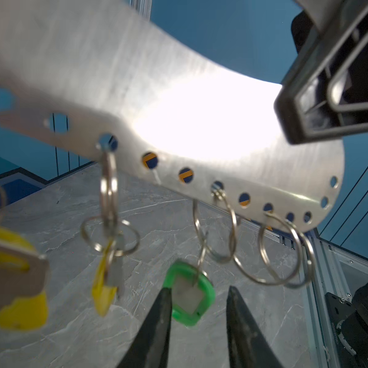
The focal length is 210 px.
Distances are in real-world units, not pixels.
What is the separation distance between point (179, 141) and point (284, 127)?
0.038m

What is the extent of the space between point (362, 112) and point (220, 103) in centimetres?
5.1

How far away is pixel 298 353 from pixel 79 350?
0.378m

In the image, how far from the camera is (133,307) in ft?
1.257

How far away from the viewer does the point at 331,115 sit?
68 millimetres

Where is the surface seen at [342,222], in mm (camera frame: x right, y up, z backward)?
(508, -113, -624)

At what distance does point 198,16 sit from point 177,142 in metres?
0.650

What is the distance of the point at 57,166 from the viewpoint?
1.949ft

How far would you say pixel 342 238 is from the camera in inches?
25.38

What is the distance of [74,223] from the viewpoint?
19.97 inches

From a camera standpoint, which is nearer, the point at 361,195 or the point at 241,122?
the point at 241,122

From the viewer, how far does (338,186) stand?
81 mm

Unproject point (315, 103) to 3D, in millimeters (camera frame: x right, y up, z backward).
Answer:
(44, 26, -66)

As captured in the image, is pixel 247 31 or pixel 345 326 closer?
pixel 345 326

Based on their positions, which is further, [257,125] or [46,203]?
[46,203]

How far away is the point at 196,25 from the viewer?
0.577 metres

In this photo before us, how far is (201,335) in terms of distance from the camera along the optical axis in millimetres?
369

